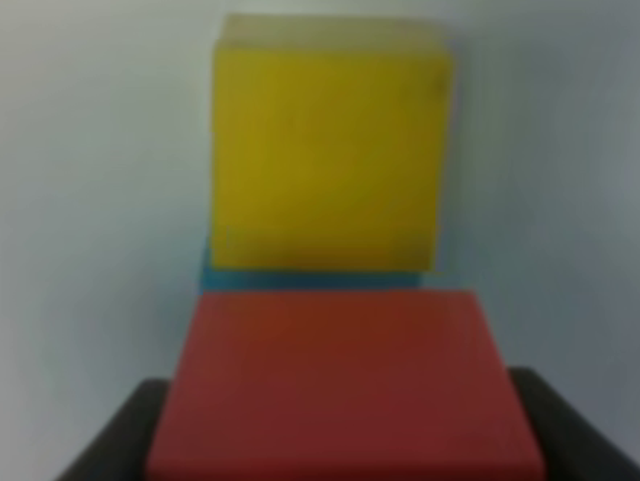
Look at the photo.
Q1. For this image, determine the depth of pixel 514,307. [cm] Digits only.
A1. 21.1

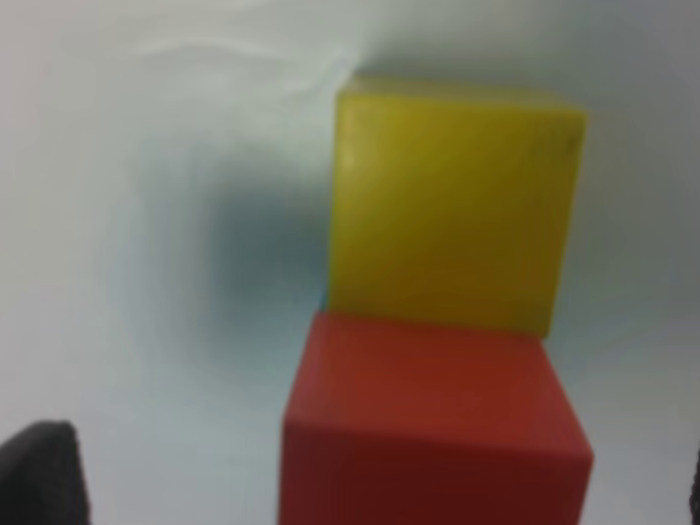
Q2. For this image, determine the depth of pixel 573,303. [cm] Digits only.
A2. 16.5

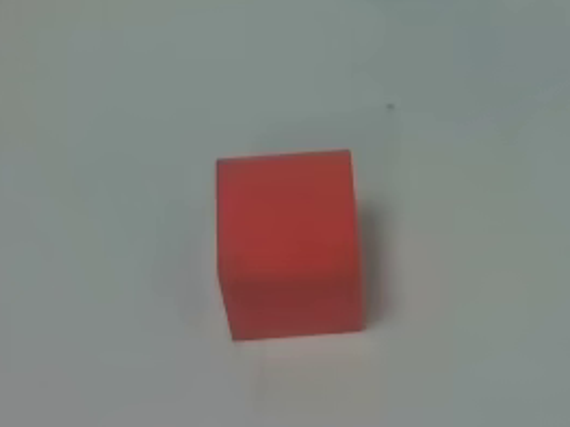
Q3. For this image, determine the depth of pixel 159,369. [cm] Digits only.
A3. 39.2

